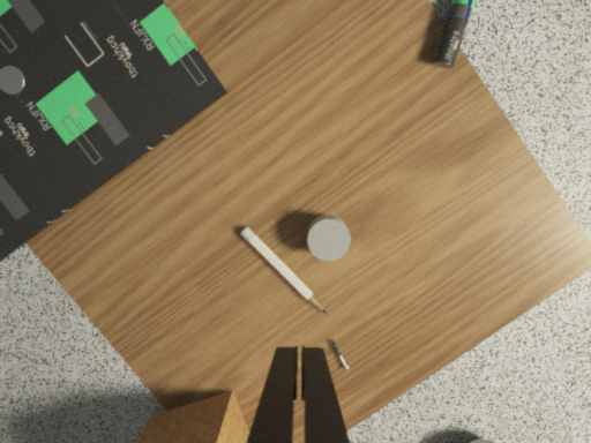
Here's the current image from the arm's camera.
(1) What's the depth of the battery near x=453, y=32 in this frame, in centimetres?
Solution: approximately 30.0 centimetres
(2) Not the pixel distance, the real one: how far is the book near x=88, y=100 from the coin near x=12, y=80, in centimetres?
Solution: approximately 5.3 centimetres
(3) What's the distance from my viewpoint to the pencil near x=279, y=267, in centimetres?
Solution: approximately 33.3 centimetres
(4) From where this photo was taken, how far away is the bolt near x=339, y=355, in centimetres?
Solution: approximately 34.7 centimetres
